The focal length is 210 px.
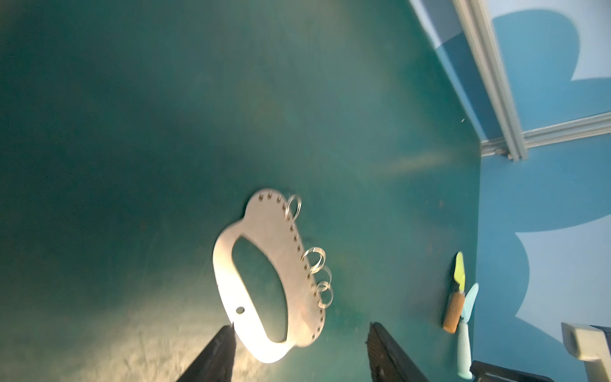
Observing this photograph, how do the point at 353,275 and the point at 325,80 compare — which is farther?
the point at 353,275

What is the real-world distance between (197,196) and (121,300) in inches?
2.89

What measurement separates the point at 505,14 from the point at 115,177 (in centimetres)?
60.5

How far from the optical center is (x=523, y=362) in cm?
52.4

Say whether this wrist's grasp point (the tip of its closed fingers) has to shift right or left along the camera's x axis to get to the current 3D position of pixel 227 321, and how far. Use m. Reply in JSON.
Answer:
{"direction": "left", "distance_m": 0.057}

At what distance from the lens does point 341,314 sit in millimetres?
250

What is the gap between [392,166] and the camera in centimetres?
32.9

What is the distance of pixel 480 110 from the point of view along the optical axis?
56.3cm

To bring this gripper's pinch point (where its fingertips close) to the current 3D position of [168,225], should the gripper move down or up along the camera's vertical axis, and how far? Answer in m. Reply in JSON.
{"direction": "up", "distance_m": 0.041}

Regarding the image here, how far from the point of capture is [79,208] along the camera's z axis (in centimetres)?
11.9

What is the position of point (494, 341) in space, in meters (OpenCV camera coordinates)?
(0.514, 0.324, 0.566)

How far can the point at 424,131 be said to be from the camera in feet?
1.322

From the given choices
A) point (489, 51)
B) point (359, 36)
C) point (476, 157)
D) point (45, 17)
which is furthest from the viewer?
point (476, 157)

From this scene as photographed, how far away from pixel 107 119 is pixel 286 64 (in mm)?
153

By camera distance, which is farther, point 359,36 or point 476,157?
point 476,157

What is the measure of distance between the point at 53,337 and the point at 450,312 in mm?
557

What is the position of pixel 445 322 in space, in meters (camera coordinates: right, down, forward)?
(0.291, 0.209, 0.428)

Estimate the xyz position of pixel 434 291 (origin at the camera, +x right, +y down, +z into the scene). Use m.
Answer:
(0.262, 0.148, 0.418)

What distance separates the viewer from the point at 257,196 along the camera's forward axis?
18.4 centimetres

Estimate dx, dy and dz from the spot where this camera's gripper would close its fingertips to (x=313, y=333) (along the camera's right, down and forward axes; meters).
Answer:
(0.014, 0.067, 0.127)

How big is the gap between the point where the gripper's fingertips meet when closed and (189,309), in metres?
0.099

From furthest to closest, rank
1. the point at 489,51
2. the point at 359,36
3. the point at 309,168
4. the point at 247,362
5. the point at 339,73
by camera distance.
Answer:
the point at 489,51 → the point at 359,36 → the point at 339,73 → the point at 309,168 → the point at 247,362

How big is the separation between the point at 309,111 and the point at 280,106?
0.036 metres

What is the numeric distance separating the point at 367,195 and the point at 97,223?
0.865 feet

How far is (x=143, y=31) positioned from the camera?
0.458 ft

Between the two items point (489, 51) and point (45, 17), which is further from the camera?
point (489, 51)

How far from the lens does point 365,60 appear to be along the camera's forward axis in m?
0.292
